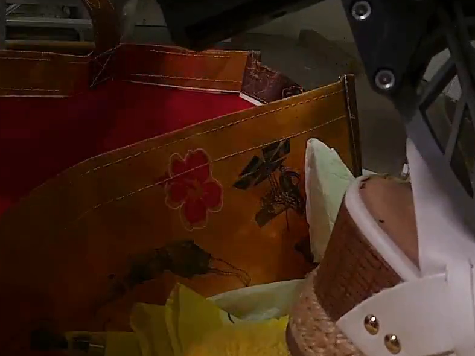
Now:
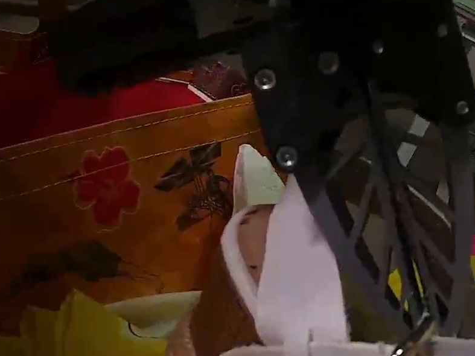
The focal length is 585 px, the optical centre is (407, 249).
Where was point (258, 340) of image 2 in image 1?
[397, 279]
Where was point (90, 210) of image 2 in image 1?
[181, 210]
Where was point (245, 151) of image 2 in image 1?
[313, 145]
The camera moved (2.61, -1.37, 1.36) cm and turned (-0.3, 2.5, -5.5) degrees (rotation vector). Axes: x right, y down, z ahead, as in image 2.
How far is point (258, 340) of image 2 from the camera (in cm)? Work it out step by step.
In image 1: (397, 279)
Lens distortion: small
With the camera's turn undone = (397, 279) rotated by (0.3, -2.5, 5.5) degrees = (369, 274)
Disparity in x = 369 - 258 = 111 px
Pixels from centre = 369 - 407 = -38 px
Depth = (focal length * move right - pixels from centre * move ahead) / disparity = (585 * 2.61 - (-38) * 1.36) / 111 = (1526.85 - (-51.68)) / 111 = 1578.53 / 111 = 14.2 cm
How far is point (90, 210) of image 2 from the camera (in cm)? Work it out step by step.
In image 1: (181, 210)
Lens distortion: too large to triangulate
Estimated depth ~ 26.0 cm
